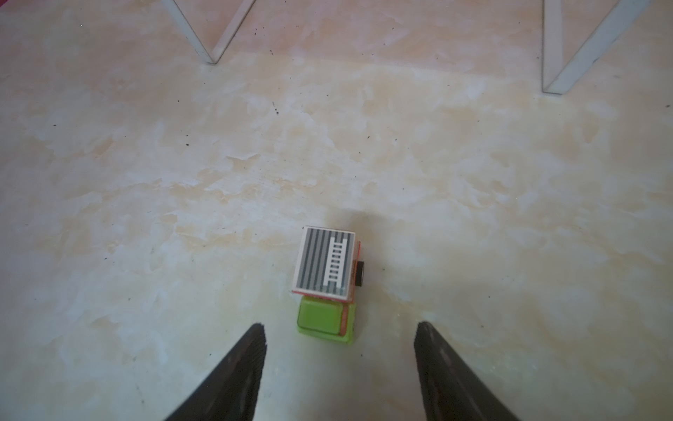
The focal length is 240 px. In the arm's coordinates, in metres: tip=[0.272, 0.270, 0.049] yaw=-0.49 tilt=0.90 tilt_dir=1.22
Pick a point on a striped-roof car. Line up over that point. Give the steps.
Striped-roof car: pixel (324, 262)
Where the gripper would land: (342, 332)
Offset right in the image ≈ -0.007 m
Offset up in the image ≈ 0.027 m
Image right, in the arm's axes = (cos(yaw), sin(yaw)) = (cos(-0.49), sin(-0.49)) = (0.882, -0.471)
Image up, in the arm's axes = (-sin(yaw), cos(yaw)) = (0.471, 0.882)
Move = offset right · image right + offset up · image up = -0.007 · (0.882, -0.471) + 0.027 · (0.471, 0.882) = (0.007, 0.027) m
Goal = tip + move = (0.272, 0.270) + (0.007, 0.027) = (0.279, 0.297) m
Length of the move = √(0.007² + 0.027²) = 0.028 m
Lined up already (within 0.02 m)? 0.028 ≥ 0.02, so no
